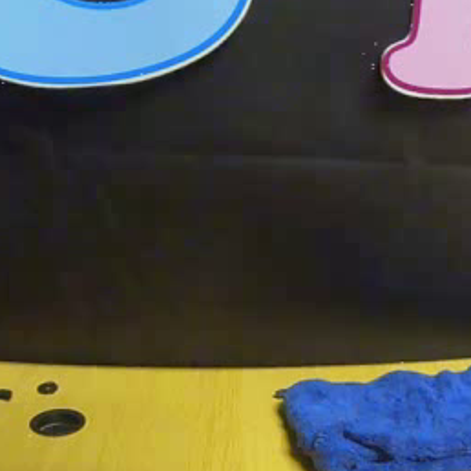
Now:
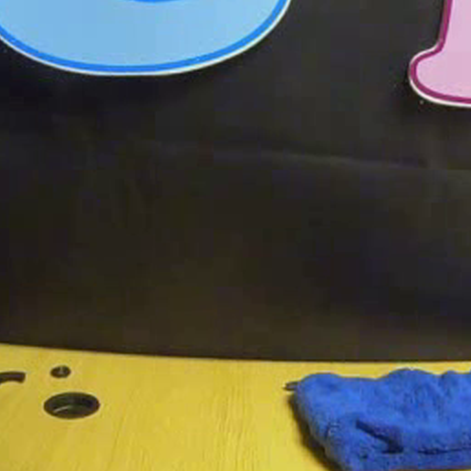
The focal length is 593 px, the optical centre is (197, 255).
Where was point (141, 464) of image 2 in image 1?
out of view
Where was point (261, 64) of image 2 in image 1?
[227, 66]
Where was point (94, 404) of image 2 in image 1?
[79, 420]
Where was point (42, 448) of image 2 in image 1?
[30, 464]
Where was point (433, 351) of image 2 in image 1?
[427, 351]
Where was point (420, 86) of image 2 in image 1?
[394, 80]
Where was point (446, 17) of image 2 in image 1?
[417, 6]
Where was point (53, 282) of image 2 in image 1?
[34, 297]
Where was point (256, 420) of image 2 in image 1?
[244, 431]
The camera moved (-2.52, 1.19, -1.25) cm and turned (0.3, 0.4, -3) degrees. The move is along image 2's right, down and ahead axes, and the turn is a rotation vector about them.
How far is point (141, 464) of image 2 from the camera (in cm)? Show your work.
Same point in image 1: out of view, so can't triangulate
Estimated depth ≈ 45.1 cm
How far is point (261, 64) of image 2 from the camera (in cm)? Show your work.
Same point in image 1: (227, 66)
Lens distortion: too large to triangulate
Estimated depth ≈ 48.1 cm
